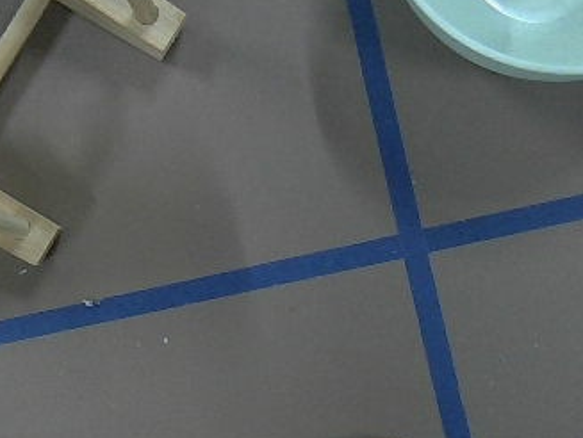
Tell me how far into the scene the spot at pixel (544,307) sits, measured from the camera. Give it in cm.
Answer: about 33.3 centimetres
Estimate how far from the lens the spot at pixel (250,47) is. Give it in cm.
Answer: about 35.5 centimetres
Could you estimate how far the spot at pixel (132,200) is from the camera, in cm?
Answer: about 34.9 centimetres
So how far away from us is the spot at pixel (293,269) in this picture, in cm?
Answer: about 34.1 centimetres
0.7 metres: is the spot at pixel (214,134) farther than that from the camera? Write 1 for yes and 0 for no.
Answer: 0
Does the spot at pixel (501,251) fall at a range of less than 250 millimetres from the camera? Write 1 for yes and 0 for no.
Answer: 0
